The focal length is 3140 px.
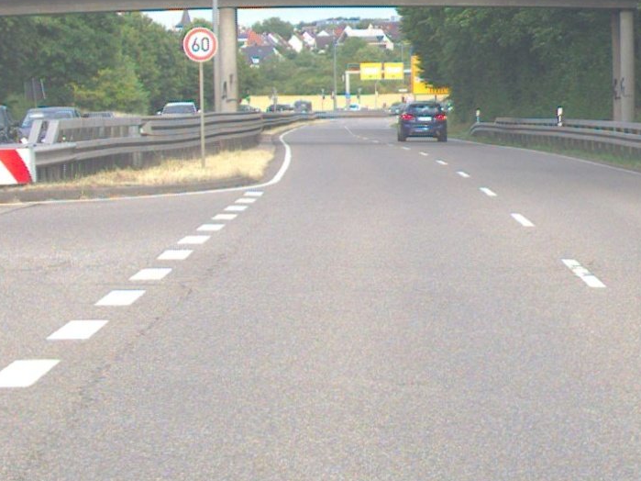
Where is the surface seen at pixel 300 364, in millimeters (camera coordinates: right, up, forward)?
(-111, -689, 17604)

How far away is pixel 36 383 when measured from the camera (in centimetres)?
1650

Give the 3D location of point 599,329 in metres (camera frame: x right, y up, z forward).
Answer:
(1.81, -0.57, 20.42)

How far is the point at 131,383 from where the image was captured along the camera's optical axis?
54.2ft

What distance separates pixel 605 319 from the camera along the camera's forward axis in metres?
21.3

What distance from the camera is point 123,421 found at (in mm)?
14662

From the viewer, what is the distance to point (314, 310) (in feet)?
71.1

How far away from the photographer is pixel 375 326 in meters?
20.5

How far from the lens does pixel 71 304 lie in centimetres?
2255

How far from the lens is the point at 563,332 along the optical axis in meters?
20.0

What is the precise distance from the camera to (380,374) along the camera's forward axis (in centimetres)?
1697
